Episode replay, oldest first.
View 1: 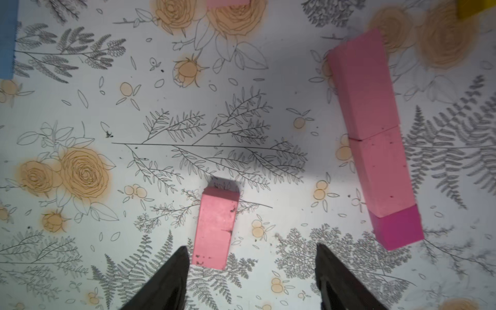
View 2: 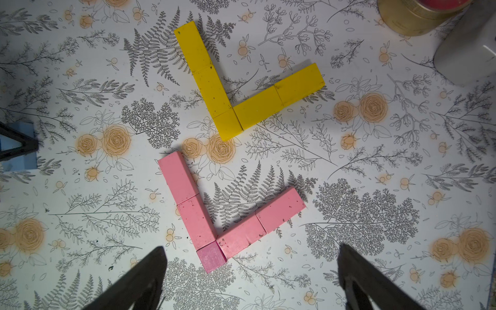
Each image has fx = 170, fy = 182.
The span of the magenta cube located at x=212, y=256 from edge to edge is 0.030 m.
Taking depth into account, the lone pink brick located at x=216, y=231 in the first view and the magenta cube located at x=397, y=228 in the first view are 0.141 m apart.
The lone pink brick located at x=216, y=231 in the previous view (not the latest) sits 0.138 m from the camera.
